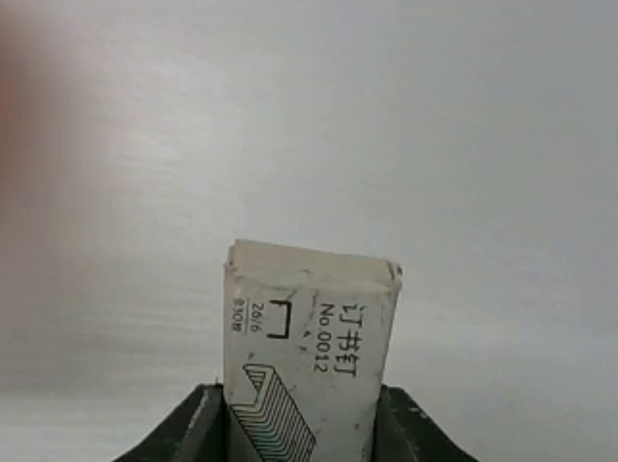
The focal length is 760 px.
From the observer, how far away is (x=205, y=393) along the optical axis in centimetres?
13.6

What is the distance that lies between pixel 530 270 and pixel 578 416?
5.3 centimetres

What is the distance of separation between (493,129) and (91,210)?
0.142 metres

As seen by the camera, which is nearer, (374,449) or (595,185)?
(374,449)

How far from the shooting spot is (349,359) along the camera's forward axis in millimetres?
129

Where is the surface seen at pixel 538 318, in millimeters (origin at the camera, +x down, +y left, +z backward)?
(30, -78, -259)

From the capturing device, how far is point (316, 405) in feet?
0.429

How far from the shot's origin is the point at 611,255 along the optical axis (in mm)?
261

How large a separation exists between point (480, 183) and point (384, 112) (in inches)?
1.62

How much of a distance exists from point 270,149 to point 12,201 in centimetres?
9.2

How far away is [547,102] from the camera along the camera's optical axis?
266 millimetres

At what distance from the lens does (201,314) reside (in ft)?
0.853

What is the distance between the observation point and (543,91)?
0.266 meters

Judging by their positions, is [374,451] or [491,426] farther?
[491,426]

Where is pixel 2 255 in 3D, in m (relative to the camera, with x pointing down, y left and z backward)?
(0.008, 0.107, -0.263)

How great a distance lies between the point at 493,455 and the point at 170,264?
129 millimetres

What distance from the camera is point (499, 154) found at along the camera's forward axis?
0.265m

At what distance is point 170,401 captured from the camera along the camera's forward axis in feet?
0.845

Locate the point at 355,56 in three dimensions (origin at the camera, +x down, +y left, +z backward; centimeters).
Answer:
(-6.0, -1.6, -26.8)

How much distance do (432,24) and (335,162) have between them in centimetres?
5.8
